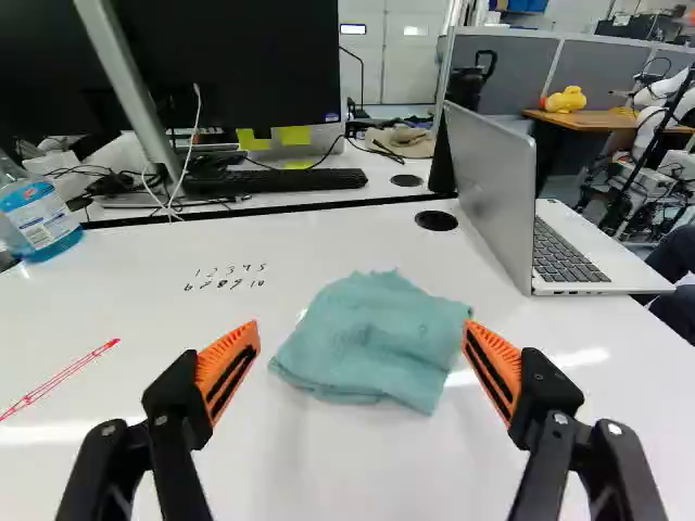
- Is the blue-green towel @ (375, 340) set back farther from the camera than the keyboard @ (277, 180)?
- no
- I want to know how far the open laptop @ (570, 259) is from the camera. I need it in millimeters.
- Looks like 413 mm.
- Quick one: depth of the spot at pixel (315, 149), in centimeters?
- Close to 86.0 cm.
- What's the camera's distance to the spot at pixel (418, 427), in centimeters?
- Estimated at 23.3 cm.
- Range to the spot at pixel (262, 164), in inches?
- Depth: 31.9 in.
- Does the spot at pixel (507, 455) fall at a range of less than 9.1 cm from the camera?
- no
